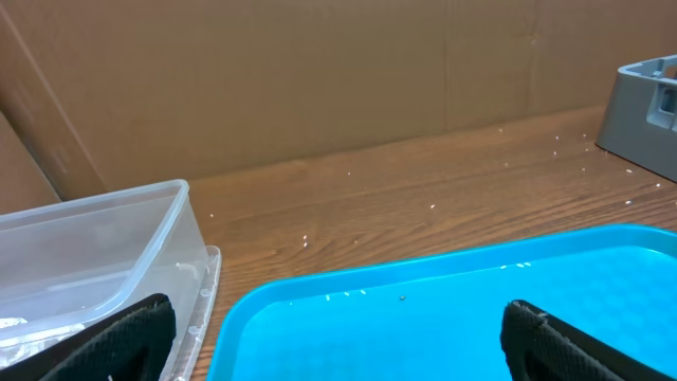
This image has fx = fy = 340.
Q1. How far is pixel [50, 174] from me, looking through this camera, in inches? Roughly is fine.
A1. 25 in

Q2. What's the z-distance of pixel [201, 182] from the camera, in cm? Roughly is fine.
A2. 61 cm

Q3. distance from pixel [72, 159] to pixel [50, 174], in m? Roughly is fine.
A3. 0.06 m

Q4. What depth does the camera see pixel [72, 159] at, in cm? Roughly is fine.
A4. 62 cm

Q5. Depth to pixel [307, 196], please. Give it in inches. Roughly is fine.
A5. 20 in

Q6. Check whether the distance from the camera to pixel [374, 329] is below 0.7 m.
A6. yes

